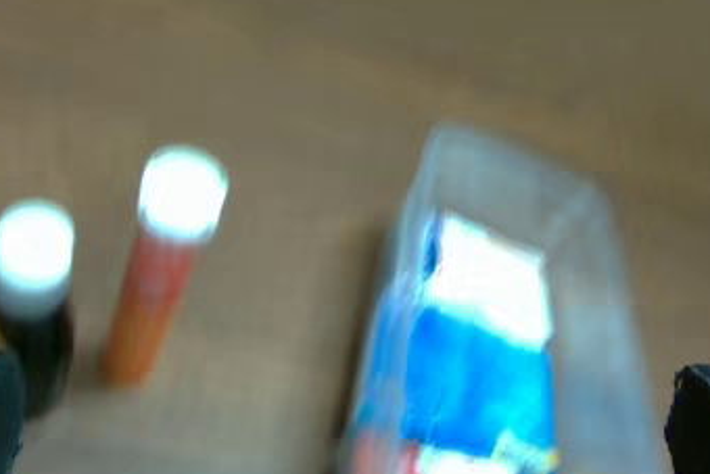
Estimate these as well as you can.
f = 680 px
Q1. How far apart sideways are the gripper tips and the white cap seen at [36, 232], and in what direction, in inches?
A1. left: 4.8in

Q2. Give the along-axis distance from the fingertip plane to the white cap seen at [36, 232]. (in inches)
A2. approx. 6.2in

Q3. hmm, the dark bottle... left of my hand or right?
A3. left

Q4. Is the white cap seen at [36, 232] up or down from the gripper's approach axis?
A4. down

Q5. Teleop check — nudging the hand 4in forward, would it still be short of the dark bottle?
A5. yep

